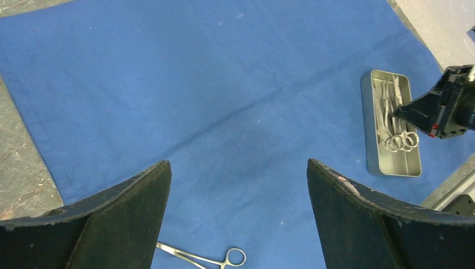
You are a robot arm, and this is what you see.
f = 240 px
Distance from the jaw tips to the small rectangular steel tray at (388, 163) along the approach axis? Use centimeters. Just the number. 15.4
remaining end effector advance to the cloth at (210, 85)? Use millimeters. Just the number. 240
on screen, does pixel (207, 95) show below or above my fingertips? above
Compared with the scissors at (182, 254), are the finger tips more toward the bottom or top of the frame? top
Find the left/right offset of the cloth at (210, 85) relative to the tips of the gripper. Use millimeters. 48 to the left
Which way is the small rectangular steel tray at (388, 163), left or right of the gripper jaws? right
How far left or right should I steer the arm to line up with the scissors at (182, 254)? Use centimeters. 7.9 to the left
